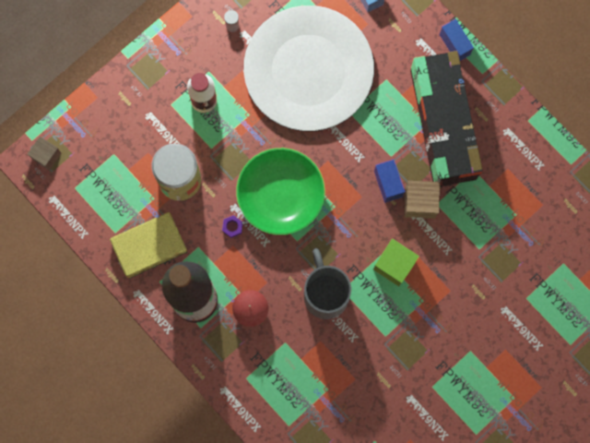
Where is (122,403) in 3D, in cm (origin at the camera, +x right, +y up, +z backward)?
(-40.8, -43.0, -289.0)

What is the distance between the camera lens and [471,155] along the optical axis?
2035mm

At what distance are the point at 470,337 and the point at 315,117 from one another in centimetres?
45.7

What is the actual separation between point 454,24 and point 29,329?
1.357m

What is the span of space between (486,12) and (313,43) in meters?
1.055

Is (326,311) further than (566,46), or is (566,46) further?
(566,46)

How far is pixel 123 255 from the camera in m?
2.047

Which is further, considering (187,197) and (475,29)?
(475,29)

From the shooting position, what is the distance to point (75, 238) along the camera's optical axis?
207.9cm

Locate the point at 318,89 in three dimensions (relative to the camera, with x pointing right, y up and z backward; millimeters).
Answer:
(41, 228, -2125)

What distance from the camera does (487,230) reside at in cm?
208.4

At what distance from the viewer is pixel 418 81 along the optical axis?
2.059 m

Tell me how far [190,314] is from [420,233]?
0.429 meters

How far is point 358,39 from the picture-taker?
6.984 ft

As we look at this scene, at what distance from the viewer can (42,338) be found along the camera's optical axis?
9.573ft

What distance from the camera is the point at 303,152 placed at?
2.108 meters

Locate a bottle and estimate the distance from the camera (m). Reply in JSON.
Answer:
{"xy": [202, 92], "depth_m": 2.033}

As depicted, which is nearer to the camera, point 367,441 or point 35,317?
point 367,441
